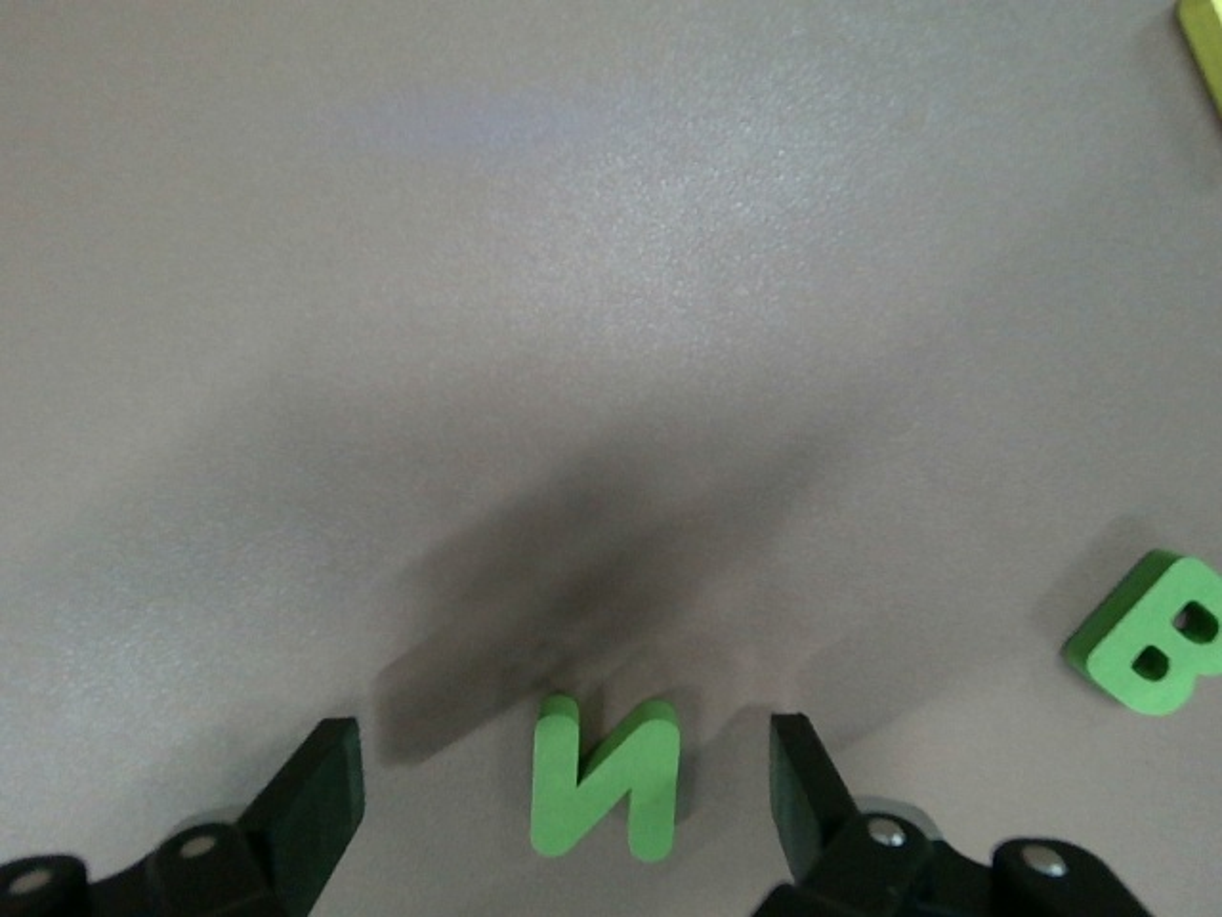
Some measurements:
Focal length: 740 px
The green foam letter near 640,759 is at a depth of 14.9 centimetres.
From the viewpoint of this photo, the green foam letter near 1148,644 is 14.6 centimetres away.
